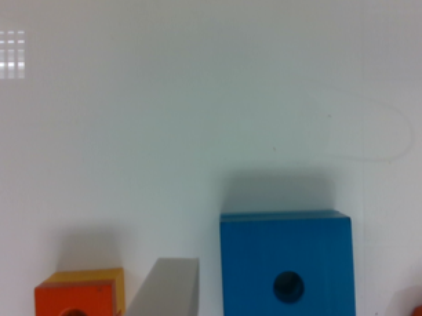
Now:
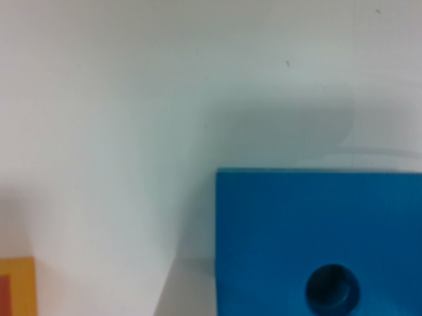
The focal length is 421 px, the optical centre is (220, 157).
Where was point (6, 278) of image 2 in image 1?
[113, 281]
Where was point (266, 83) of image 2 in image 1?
[254, 164]
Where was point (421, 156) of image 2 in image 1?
[348, 205]
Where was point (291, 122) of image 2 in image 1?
[269, 186]
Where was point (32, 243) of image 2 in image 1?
[121, 259]
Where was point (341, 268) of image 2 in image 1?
[295, 273]
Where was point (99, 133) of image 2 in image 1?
[158, 195]
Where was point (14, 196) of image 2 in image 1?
[111, 233]
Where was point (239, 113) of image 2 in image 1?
[238, 182]
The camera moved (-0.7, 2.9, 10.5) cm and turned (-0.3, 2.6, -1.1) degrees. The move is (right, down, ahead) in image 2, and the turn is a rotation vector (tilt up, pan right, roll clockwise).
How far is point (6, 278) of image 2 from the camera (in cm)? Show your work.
In image 1: (113, 281)
Lens distortion: small
Without the rotation = (113, 281) rotated by (0.3, -2.6, 1.1) degrees = (90, 278)
Parallax in x = 90 − 6 = 84 px
Pixels from centre = 90 − 220 = -130 px
Depth = (focal length × move right − pixels from centre × move ahead) ÷ parallax = (421 × (-0.7) − (-130) × 10.5) ÷ 84 = (-294.7 − (-1365)) ÷ 84 = 1070.3 ÷ 84 = 12.7 cm
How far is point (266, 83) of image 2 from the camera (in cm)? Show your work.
In image 1: (254, 164)
Lens distortion: small
Without the rotation = (254, 164) rotated by (0.3, -2.6, 1.1) degrees = (235, 162)
Parallax in y = 162 − 83 = 79 px
Pixels from centre = 162 − 157 = 5 px
Depth = (focal length × move down − pixels from centre × move ahead) ÷ parallax = (421 × 2.9 − 5 × 10.5) ÷ 79 = (1220.9 − 52.5) ÷ 79 = 1168.4 ÷ 79 = 14.8 cm
